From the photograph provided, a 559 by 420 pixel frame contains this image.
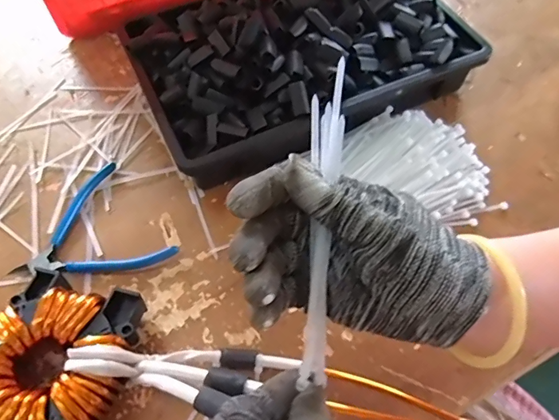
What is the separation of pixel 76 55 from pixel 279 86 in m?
0.317

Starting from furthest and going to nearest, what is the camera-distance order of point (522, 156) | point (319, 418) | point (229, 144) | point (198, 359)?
point (522, 156), point (229, 144), point (198, 359), point (319, 418)

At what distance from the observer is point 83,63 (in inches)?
22.78

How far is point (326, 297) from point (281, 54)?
0.307 m

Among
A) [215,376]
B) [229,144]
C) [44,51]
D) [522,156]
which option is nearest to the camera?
[215,376]

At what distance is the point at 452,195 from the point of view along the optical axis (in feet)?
1.479

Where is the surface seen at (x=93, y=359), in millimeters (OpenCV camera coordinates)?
(-138, 111, 328)

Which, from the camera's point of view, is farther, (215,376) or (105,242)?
(105,242)

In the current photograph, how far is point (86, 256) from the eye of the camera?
1.404 feet

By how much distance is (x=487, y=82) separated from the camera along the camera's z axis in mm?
539

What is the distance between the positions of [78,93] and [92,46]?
0.291 feet

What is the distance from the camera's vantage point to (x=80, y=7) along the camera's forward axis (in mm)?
559

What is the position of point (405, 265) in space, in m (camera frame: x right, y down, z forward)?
(0.060, 0.026, 0.207)

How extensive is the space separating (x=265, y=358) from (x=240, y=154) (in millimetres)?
194

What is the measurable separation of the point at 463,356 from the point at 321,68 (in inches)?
11.88

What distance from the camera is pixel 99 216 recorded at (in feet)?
1.489

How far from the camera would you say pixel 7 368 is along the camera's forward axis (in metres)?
0.333

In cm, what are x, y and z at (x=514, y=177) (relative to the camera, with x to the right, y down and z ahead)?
(25.2, -3.5, 47.0)

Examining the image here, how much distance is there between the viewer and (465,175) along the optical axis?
459 mm

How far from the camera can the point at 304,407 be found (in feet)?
0.735

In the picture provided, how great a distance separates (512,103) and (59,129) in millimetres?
536

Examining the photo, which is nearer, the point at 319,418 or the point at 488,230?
the point at 319,418

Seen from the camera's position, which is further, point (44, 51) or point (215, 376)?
point (44, 51)
